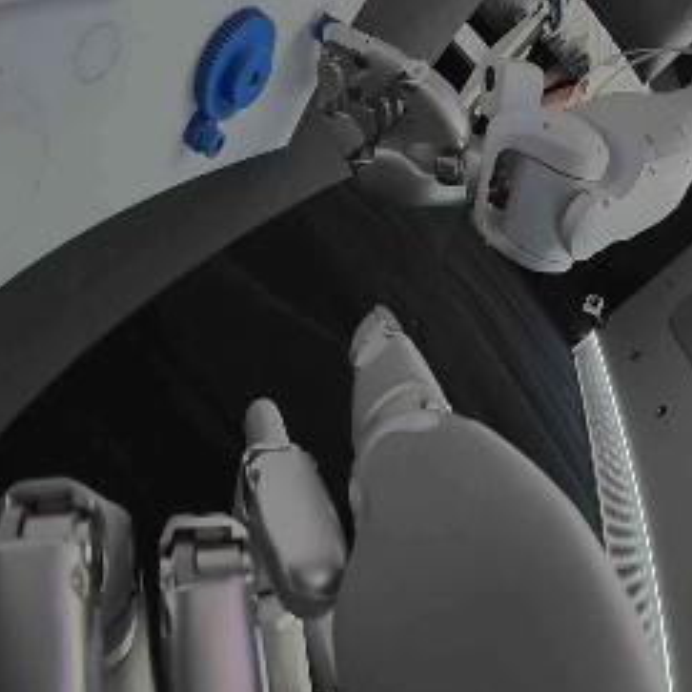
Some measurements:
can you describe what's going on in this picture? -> a grey robot hand is in the foreground, seen from its wrist, and a second robot hand and arm are at the top right. there are blue gears on a pale surface at the upper left, and the other hand has a small blue piece at its fingertips. the area between is dark, with a bright ribbed strip on the right.
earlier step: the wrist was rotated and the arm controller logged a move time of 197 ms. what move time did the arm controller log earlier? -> it logged a move time of 197 ms.
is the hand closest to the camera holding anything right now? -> no, the near hand looks empty with its fingers open.
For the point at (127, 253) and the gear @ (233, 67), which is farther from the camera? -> The point at (127, 253).
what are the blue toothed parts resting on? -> a pale white surface
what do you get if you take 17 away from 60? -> 60 minus 17 is 43.
